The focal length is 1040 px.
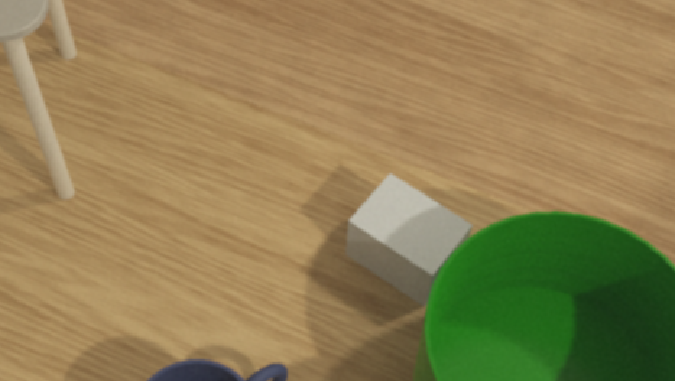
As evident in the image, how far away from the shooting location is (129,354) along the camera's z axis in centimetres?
81.8

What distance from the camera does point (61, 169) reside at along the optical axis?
0.857 m

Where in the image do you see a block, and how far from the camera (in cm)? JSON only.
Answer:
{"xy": [405, 237], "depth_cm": 82.0}

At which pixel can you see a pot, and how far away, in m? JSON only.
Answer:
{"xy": [535, 373], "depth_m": 0.817}

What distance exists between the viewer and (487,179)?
1925 mm

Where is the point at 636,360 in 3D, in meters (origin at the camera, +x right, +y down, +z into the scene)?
(0.239, 0.136, 0.826)

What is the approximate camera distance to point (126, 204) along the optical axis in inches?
35.11

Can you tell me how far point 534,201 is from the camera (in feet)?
6.244

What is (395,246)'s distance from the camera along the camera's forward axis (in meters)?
0.815

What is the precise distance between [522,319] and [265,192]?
244 mm

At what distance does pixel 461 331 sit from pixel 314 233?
5.93 inches

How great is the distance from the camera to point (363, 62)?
2.062 m

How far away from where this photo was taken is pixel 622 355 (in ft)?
2.716

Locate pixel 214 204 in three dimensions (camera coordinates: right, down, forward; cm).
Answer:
(-10.5, 1.2, 89.5)
